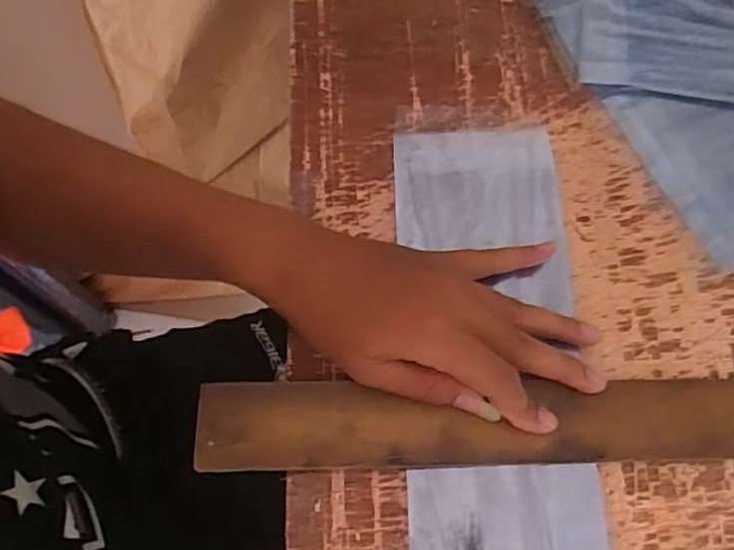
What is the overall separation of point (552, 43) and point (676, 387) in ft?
0.880

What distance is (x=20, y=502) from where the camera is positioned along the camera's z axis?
333mm

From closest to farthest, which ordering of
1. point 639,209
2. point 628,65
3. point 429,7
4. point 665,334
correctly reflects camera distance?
point 665,334 → point 639,209 → point 628,65 → point 429,7

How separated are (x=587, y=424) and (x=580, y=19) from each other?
0.300 metres

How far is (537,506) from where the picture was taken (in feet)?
1.008

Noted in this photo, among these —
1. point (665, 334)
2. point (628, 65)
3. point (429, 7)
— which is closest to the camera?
point (665, 334)

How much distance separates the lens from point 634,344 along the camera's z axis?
352 millimetres

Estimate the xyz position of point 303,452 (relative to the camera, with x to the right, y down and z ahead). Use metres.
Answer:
(-0.033, 0.096, 0.324)

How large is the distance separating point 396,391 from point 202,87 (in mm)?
815

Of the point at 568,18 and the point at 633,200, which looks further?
the point at 568,18

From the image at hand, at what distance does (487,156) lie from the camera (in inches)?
15.92

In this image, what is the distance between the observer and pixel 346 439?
0.326 m

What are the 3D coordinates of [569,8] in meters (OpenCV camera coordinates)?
(0.153, -0.198, 0.455)

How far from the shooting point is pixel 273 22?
1015 millimetres

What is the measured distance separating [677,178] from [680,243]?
0.158 ft

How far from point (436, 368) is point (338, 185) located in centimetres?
15.5

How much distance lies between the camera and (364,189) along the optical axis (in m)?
0.406

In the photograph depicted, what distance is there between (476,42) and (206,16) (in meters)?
0.572

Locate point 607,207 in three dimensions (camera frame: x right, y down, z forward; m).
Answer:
(0.161, -0.045, 0.393)

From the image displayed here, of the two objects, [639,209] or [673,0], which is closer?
[639,209]

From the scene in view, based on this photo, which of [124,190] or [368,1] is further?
[368,1]

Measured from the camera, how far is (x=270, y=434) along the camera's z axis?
1.078ft

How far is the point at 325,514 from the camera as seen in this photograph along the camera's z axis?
1.048 ft
